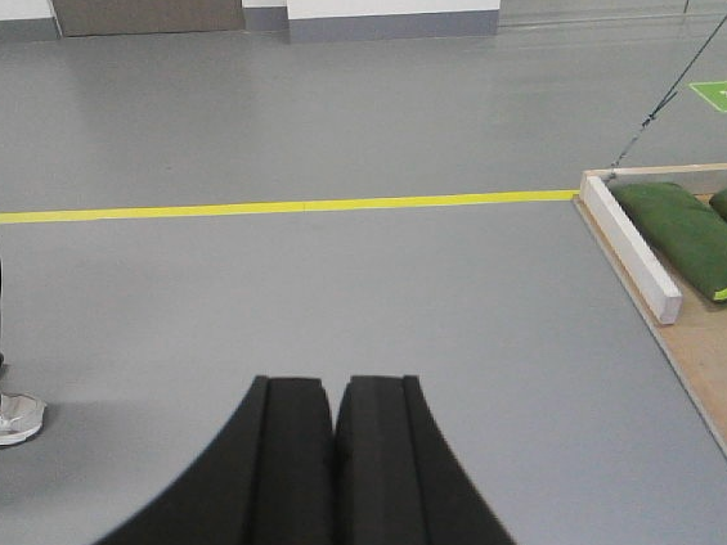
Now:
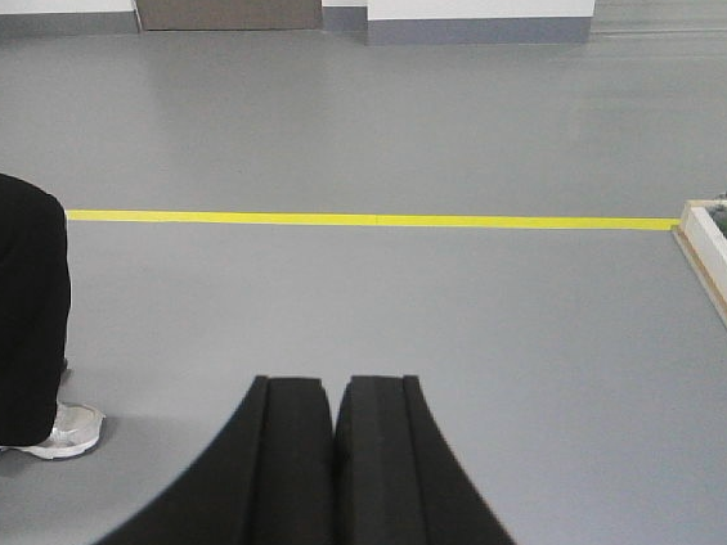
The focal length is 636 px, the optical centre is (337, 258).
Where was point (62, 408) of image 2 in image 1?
[4, 397]
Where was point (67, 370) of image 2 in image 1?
[3, 365]
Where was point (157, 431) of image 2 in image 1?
[98, 415]
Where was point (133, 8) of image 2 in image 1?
[51, 15]
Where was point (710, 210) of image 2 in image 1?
[604, 178]
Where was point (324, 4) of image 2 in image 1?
[245, 5]
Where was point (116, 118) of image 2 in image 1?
[39, 124]
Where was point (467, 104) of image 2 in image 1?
[386, 96]
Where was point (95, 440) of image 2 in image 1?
[38, 427]
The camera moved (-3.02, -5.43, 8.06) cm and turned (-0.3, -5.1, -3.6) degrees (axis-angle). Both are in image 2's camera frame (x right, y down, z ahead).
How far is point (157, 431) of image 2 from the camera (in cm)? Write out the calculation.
Same point in image 1: (98, 415)
Lens distortion: small
Without the rotation = (98, 415) rotated by (0.3, 5.1, 3.6) degrees = (152, 394)
Shift in y = 394 - 431 = -37 px
Pixels from centre = 394 - 258 = 136 px
Depth = (focal length * move down - pixels from centre * move ahead) / shift = (636 * (-5.43) - 136 * 8.06) / (-37) = (-3453.48 - 1096.16) / (-37) = -4549.64 / (-37) = 123.0 cm
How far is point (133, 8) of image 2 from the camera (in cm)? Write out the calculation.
Same point in image 1: (51, 15)
Lens distortion: small
Without the rotation = (51, 15) rotated by (0.3, 5.1, 3.6) degrees = (131, 4)
Shift in y = 4 - 8 = -4 px, too small to triangulate
Estimated depth ≈ 320.6 cm
